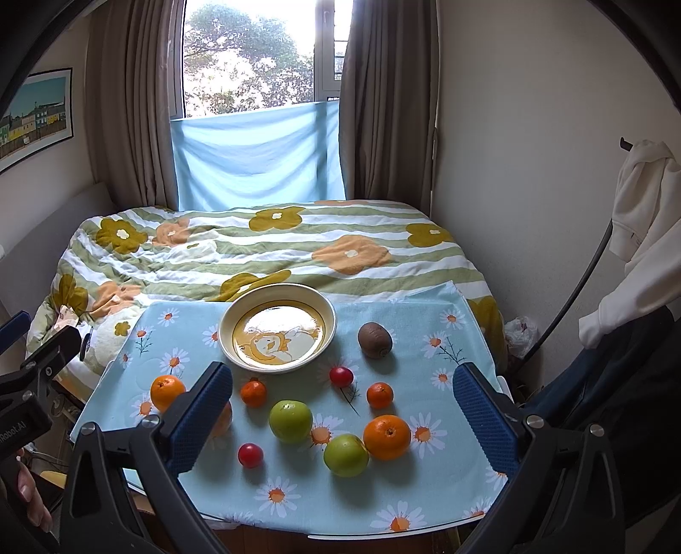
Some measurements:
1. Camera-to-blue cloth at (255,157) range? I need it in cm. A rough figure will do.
around 142cm
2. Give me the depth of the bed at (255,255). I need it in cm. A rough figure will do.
around 98cm
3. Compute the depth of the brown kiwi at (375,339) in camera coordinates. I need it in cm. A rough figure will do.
around 39cm
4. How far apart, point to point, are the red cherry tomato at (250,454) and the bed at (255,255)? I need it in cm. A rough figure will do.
around 84cm
